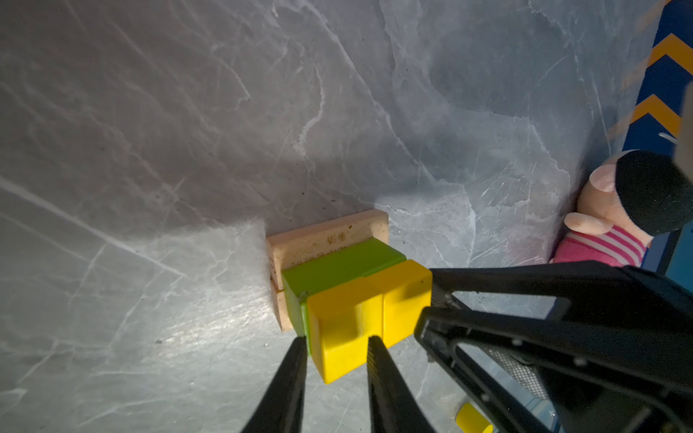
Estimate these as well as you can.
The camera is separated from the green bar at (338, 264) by 127 millimeters.
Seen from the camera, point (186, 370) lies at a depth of 130 millimeters.
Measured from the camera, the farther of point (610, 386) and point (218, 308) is point (218, 308).
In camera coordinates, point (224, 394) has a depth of 144 millimeters.
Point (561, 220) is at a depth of 330 millimeters.
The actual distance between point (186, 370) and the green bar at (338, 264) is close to 97 millimeters.
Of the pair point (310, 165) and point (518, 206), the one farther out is point (518, 206).
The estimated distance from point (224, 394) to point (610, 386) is 173 millimeters.
